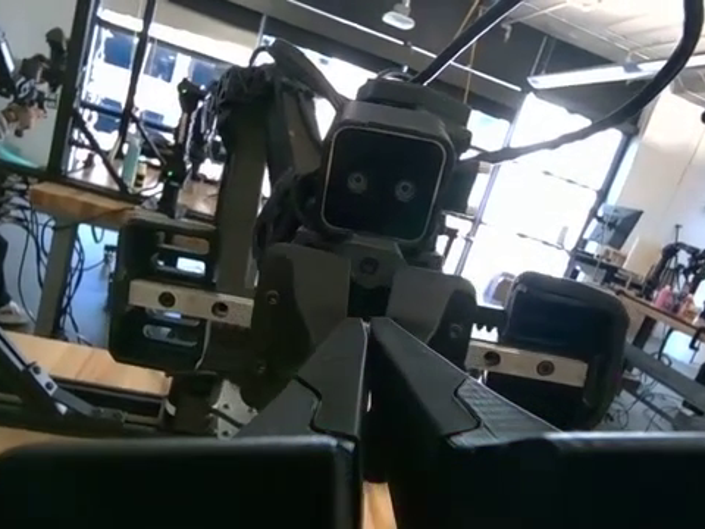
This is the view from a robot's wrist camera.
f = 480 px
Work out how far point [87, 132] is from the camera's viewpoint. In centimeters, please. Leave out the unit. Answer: 164
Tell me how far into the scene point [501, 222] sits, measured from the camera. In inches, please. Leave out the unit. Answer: 196
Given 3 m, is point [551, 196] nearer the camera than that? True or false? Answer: false
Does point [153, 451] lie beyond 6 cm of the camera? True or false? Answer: false
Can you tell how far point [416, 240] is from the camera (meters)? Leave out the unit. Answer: 0.19
